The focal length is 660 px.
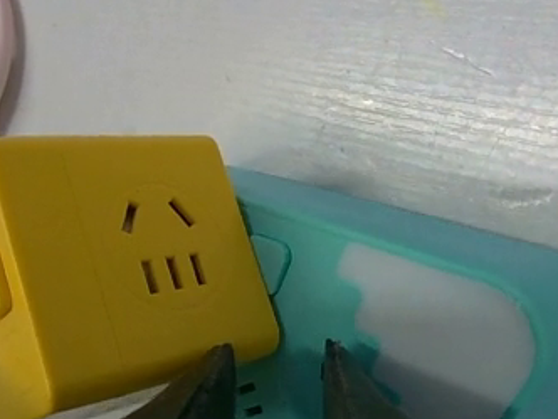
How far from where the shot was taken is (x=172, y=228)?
0.15 m

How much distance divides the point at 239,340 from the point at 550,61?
0.10 meters

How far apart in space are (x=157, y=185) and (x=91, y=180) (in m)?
0.01

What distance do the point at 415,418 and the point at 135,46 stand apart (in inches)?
6.86

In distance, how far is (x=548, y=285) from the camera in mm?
134

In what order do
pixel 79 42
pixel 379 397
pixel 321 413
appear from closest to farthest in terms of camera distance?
pixel 379 397
pixel 321 413
pixel 79 42

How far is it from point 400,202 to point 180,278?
2.71 inches

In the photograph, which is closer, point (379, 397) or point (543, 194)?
point (379, 397)

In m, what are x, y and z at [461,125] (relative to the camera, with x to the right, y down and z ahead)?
(0.048, -0.022, 0.175)

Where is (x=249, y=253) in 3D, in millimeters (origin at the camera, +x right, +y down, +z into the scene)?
(-7, 11, 162)

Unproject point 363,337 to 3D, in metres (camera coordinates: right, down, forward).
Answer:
(0.019, 0.029, 0.148)

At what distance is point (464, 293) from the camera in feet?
0.44

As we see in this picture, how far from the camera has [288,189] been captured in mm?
184

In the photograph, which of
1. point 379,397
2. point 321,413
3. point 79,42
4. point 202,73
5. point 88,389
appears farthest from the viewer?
point 79,42

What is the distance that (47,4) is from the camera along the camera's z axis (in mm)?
284

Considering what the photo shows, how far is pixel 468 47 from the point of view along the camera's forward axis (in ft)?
0.57

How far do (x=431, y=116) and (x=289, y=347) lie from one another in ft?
0.24

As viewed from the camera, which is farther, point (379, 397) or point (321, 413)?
point (321, 413)

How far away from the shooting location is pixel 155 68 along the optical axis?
24.5cm

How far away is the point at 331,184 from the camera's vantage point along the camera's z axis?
0.20 m

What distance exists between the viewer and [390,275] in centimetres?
14.6

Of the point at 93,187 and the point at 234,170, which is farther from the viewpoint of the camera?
the point at 234,170

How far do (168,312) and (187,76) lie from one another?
0.11 metres
